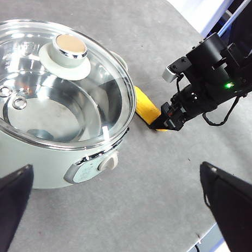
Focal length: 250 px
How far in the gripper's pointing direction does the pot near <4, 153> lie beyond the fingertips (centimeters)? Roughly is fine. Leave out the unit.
15
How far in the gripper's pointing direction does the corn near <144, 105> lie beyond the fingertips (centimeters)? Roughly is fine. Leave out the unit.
42
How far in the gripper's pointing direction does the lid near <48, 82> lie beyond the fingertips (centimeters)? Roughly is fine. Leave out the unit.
33
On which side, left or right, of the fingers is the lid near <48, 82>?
left
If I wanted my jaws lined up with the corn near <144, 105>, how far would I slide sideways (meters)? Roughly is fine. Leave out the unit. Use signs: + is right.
+0.06
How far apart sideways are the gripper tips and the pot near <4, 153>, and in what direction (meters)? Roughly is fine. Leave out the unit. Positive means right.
-0.13
